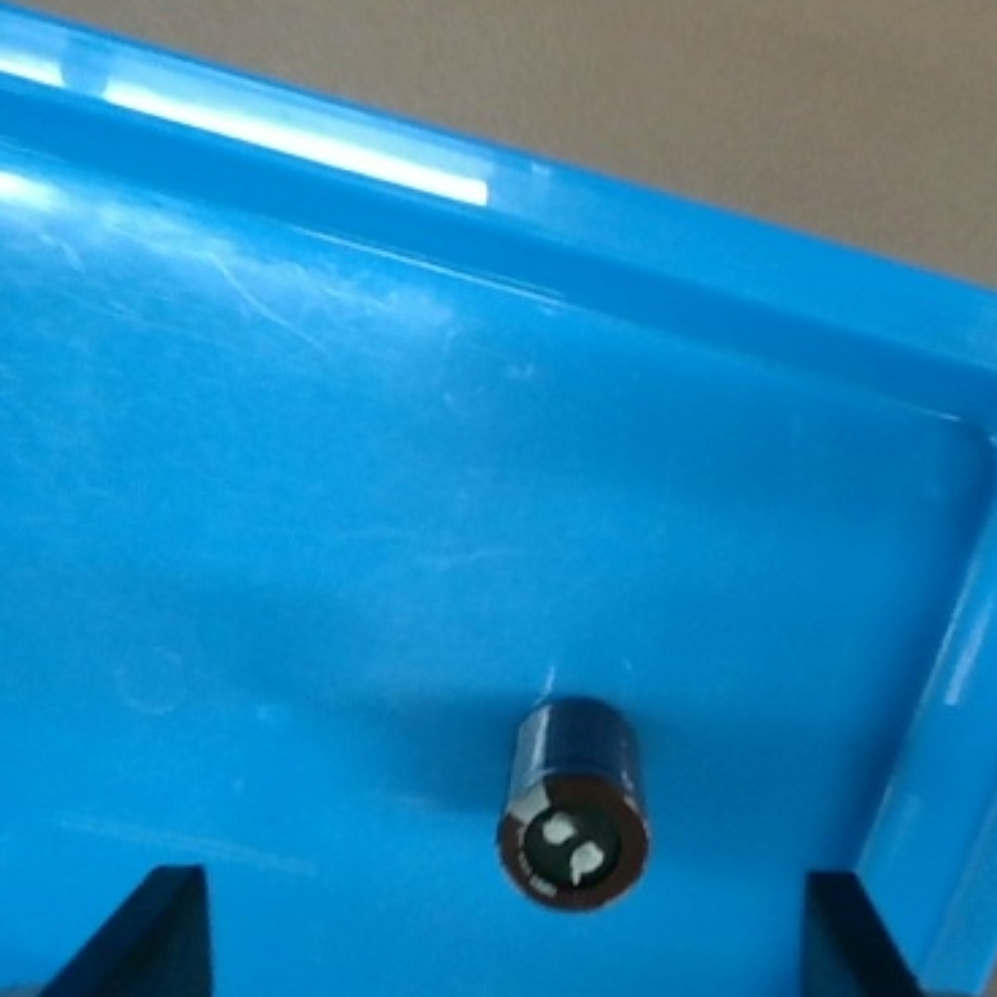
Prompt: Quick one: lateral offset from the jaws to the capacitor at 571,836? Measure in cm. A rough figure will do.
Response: That's 1 centimetre to the right.

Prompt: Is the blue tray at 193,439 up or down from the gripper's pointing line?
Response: Move the gripper up.

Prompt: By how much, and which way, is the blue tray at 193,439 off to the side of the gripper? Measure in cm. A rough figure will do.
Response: 7 centimetres to the left, roughly.

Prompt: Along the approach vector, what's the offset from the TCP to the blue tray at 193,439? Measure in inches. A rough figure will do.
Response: Estimated 3 inches.

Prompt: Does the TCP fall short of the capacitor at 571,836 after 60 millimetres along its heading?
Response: no

